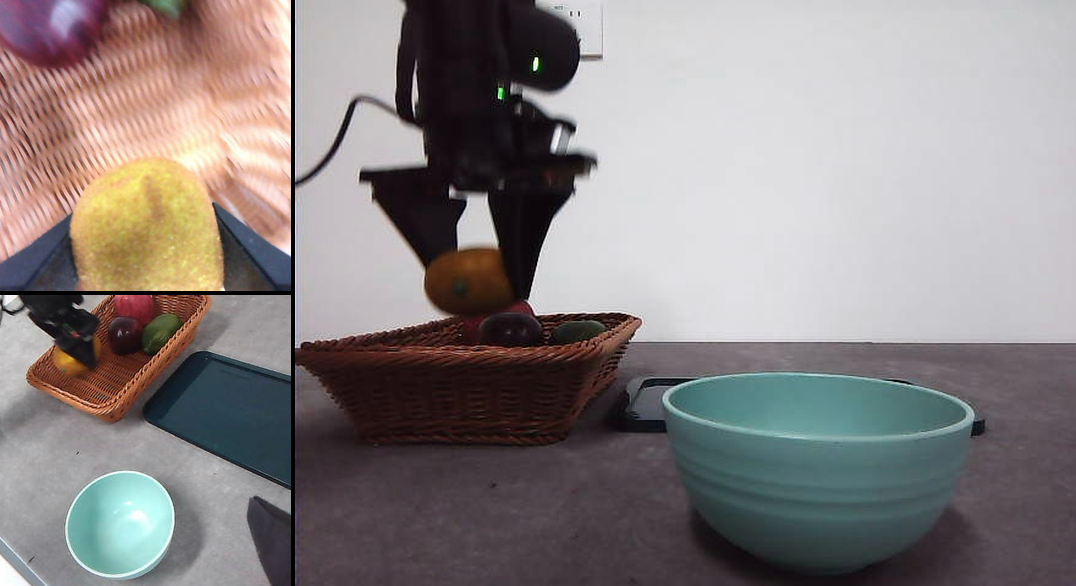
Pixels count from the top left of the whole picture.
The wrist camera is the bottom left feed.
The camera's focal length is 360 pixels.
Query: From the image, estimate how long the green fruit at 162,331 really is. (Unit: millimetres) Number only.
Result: 75
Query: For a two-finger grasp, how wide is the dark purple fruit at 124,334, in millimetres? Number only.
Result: 56
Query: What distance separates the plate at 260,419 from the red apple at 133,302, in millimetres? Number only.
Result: 288
